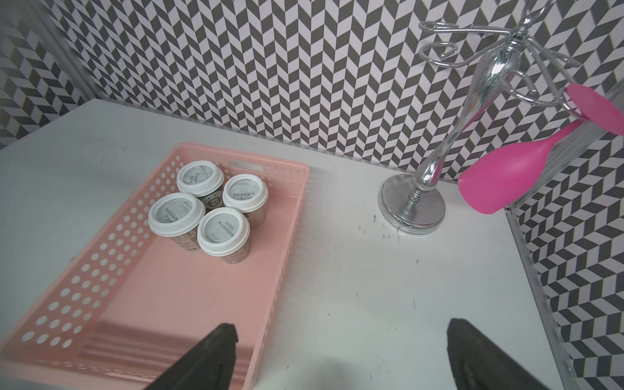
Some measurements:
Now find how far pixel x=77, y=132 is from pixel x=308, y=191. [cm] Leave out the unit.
54.7

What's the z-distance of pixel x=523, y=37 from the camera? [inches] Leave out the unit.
10.1

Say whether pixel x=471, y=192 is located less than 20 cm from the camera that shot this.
no

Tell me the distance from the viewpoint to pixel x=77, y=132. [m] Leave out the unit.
0.501

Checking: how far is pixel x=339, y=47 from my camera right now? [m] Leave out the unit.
0.412

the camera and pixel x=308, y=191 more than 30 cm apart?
yes

